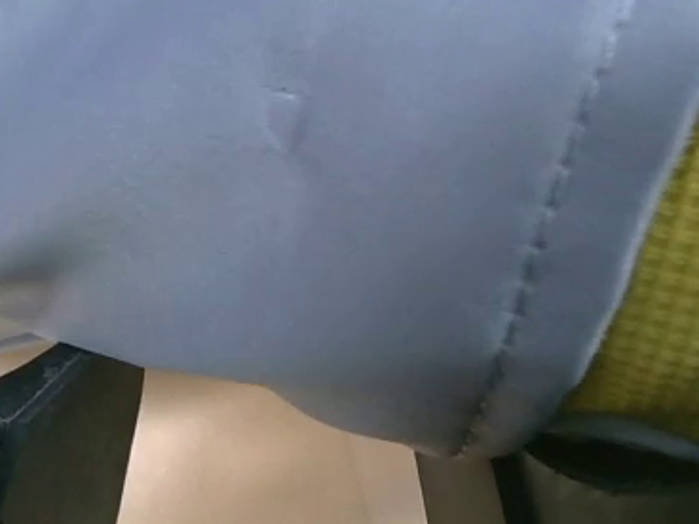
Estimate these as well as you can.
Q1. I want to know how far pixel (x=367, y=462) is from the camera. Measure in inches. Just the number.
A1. 10.3

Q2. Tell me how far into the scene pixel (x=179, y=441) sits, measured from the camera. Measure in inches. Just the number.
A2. 10.0

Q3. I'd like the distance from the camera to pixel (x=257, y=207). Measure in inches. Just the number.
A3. 3.0

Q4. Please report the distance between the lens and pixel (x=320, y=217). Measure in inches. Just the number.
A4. 2.9

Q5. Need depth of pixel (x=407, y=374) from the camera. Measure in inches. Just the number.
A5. 3.1

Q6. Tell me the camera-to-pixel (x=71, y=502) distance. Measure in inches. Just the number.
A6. 4.0

